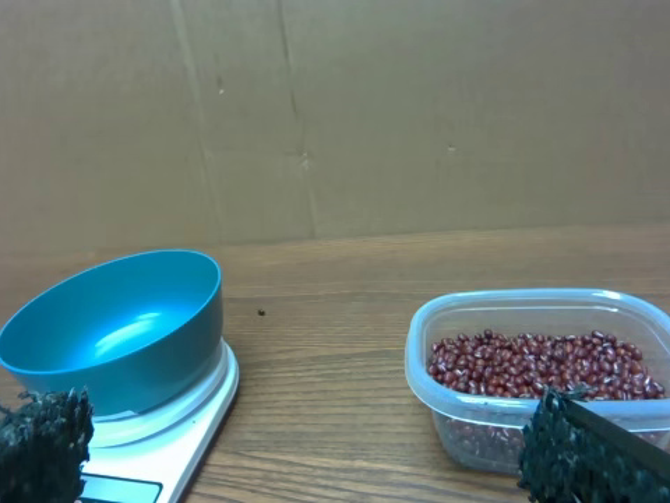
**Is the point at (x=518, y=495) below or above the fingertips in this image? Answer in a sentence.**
The point at (x=518, y=495) appears below the fingertips in the image.

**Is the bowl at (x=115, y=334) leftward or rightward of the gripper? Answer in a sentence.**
The bowl at (x=115, y=334) lies to the gripper's left.

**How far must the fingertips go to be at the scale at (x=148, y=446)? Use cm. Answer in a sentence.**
The straight-line distance between the gripper tips and the scale at (x=148, y=446) is 26.7 centimeters.

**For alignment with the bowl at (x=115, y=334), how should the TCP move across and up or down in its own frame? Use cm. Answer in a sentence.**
To center the bowl at (x=115, y=334) on the tool axis, the gripper moves 18.2 centimeters to the left and 16.8 centimeters down.

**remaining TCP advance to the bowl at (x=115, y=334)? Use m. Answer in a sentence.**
Along where the gripper points, the separation between its tips and the bowl at (x=115, y=334) is 0.266 meters.

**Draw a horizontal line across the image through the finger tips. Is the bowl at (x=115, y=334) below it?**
No.

